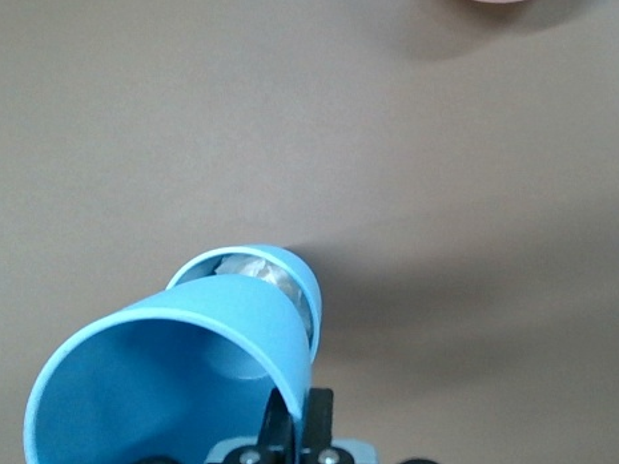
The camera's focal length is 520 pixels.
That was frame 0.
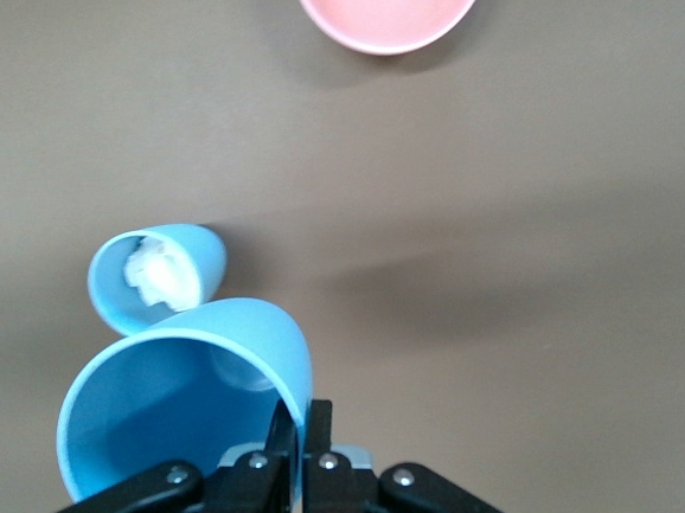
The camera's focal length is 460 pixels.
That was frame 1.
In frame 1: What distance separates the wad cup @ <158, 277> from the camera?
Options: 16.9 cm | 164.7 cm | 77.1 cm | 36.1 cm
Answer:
36.1 cm
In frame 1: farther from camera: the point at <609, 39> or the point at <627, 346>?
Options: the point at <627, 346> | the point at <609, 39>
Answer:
the point at <627, 346>
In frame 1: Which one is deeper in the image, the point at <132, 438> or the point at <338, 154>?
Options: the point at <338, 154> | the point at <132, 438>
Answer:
the point at <338, 154>
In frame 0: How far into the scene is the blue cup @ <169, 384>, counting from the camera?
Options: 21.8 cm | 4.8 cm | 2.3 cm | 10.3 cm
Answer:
21.8 cm
